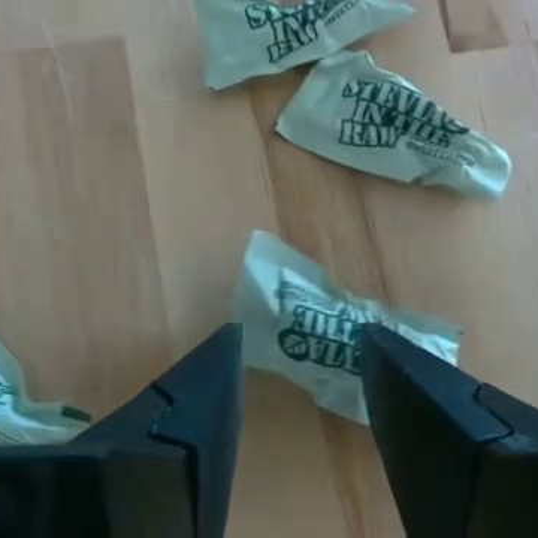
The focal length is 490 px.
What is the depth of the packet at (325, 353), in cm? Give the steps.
Actual size: about 2.6 cm
Endpoints: (307, 391), (355, 296)
Size in pixels = sqrt((355 - 307)^2 + (391 - 296)^2) = 106 px
Distance from the camera = focal length * actual size / size in pixels = 490 * 2.6 / 106 = 12.0 cm
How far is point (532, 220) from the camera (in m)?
0.127
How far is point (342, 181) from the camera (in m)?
0.127
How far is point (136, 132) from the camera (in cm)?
12.7
